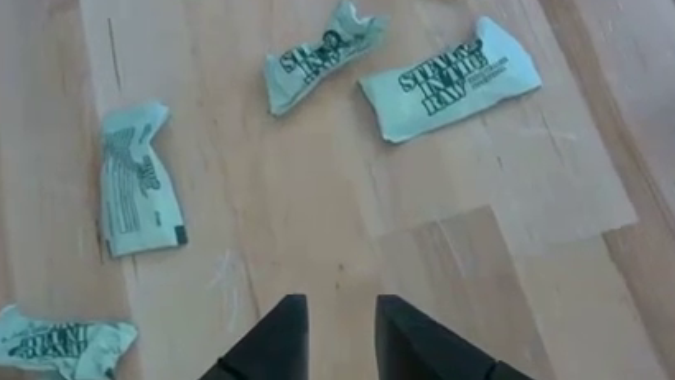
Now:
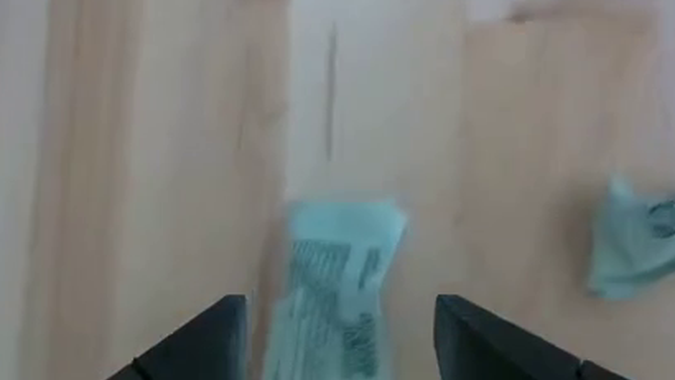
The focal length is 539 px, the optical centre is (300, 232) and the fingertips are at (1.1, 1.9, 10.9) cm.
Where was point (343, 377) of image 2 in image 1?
[142, 194]
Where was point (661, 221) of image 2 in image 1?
[286, 63]
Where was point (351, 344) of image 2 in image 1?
[142, 175]
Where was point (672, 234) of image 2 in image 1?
[294, 68]
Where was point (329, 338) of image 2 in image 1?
[130, 177]
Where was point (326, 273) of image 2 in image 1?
[123, 144]
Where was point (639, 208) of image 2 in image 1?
[277, 61]
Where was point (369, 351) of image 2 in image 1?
[153, 176]
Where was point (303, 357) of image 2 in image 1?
[119, 194]
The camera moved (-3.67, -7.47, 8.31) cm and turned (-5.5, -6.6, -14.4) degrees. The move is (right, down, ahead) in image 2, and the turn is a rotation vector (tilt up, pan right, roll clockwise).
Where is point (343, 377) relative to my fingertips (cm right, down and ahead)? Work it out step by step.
Same point in image 1: (142, 194)
Lens distortion: small
With the camera's turn undone = (142, 194) rotated by (5.5, 6.6, 14.4) degrees = (226, 113)
Parallax in y = 113 - 377 = -264 px
Pixels from centre = 113 - 232 = -119 px
Depth = (focal length · move down - pixels from centre · move ahead) / parallax = (539 · (-7.47) - (-119) · 8.31) / (-264) = (-4026.33 - (-988.89)) / (-264) = -3037.44 / (-264) = 11.5 cm
Right of the camera = (x - centre x) · depth / focal length = (343 - 300) · 11.5 / 539 = 0.9 cm
Down from the camera = (y - centre y) · depth / focal length = (377 - 232) · 11.5 / 539 = 3.1 cm
From the fingertips = (right, down, depth) - fingertips = (0.9, 3.1, 11.5) - (1.1, 1.9, 10.9) = (-0.2, 1.2, 0.6) cm
Between the fingers? maybe
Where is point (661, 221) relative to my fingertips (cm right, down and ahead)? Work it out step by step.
Same point in image 1: (286, 63)
Lens distortion: small
With the camera's turn undone = (286, 63) rotated by (5.5, 6.6, 14.4) degrees = (399, 13)
Parallax in x = 399 - 661 = -262 px
Pixels from centre = 399 - 300 = 99 px
Depth = (focal length · move right - pixels from centre · move ahead) / parallax = (539 · (-3.67) - 99 · 8.31) / (-262) = (-1978.13 - 822.69) / (-262) = -2800.82 / (-262) = 10.7 cm
Right of the camera = (x - centre x) · depth / focal length = (661 - 300) · 10.7 / 539 = 7.2 cm
Down from the camera = (y - centre y) · depth / focal length = (221 - 232) · 10.7 / 539 = -0.2 cm
From the fingertips = (right, down, depth) - fingertips = (7.2, -0.2, 10.7) - (1.1, 1.9, 10.9) = (6.1, -2.1, -0.2) cm
Between the fingers? no
